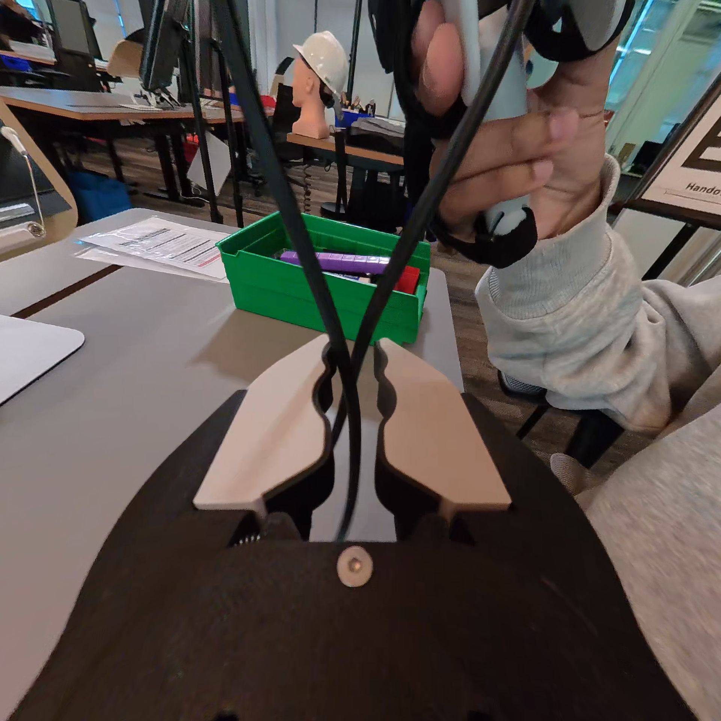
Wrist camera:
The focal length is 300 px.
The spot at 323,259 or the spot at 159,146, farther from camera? The spot at 159,146
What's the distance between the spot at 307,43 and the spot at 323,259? About 1.517 metres
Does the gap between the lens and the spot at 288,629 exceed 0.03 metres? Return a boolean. True
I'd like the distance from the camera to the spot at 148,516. About 0.061 metres
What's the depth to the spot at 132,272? About 0.507 metres
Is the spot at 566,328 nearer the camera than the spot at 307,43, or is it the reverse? The spot at 566,328
